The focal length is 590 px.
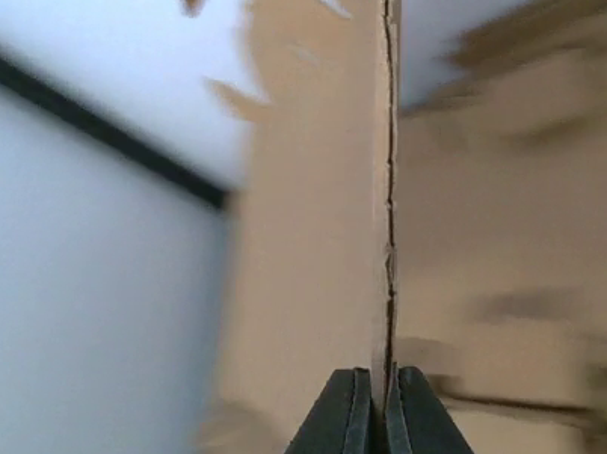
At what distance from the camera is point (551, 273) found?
1.301 feet

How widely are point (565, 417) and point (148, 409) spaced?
44.2cm

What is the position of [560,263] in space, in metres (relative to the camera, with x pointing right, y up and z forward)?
(0.179, -0.026, 0.396)

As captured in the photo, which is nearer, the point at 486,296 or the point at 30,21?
the point at 486,296

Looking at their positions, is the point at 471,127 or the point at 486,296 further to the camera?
the point at 471,127

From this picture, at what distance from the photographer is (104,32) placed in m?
0.56

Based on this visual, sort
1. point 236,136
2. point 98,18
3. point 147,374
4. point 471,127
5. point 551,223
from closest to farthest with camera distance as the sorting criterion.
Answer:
point 551,223 → point 471,127 → point 98,18 → point 147,374 → point 236,136

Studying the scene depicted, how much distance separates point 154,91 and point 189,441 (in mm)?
374

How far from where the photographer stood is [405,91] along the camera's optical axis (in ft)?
1.96

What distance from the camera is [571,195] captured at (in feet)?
1.36

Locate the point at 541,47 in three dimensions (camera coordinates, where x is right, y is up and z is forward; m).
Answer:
(0.200, 0.151, 0.470)

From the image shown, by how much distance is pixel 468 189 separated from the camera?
48.9 cm

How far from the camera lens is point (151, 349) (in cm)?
66.0

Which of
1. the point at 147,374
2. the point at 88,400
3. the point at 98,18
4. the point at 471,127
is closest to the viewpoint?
the point at 471,127

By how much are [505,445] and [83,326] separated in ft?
1.39

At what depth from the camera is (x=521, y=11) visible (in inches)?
18.94

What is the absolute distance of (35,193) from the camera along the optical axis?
60.6 centimetres

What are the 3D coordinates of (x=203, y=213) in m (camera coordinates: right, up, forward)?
(-0.124, 0.018, 0.762)

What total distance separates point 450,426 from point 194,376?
0.65 metres

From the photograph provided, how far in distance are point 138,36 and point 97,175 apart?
170 mm

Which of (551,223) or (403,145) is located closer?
(551,223)

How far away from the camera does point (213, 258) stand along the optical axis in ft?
2.48

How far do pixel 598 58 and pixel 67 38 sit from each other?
0.47 meters
